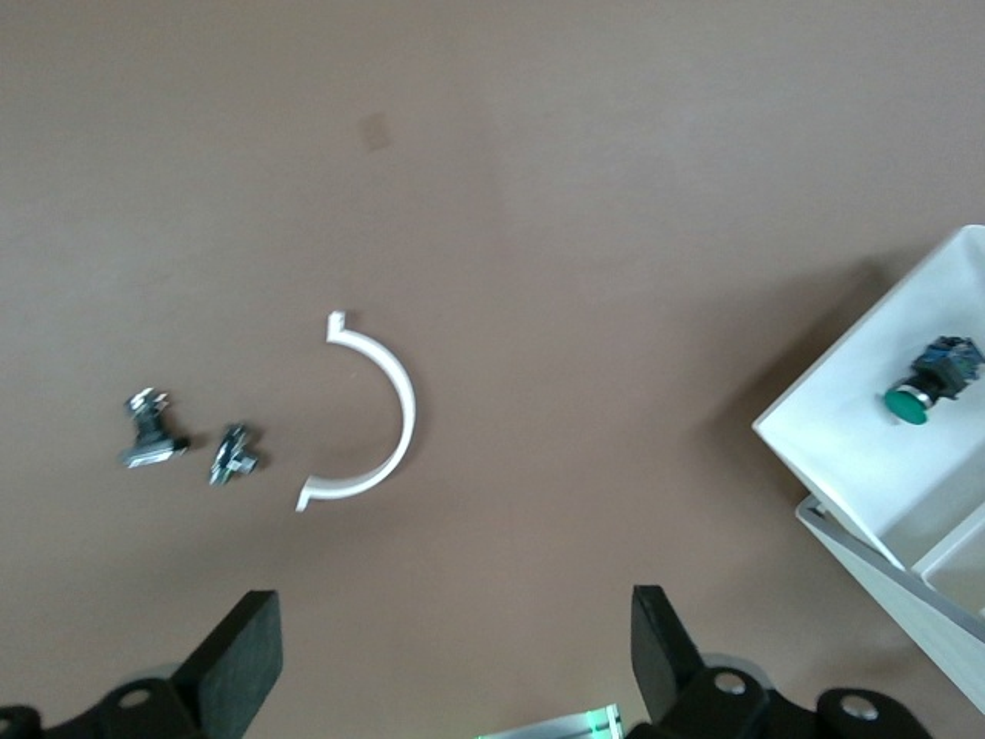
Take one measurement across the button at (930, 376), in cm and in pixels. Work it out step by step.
True span ≈ 4.4 cm
Endpoints: (915, 360), (953, 399)
Span in the image = sqrt((953 - 915)^2 + (399 - 360)^2) = 54 px
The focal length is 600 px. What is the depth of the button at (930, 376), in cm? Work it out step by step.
Depth = focal length * true span / span in the image = 600 * 4.4 / 54 = 48.9 cm
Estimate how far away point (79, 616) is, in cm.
59.6
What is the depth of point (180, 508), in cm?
58.3
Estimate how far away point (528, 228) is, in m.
0.557
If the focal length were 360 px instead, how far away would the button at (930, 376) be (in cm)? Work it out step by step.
Depth = focal length * true span / span in the image = 360 * 4.4 / 54 = 29.3 cm
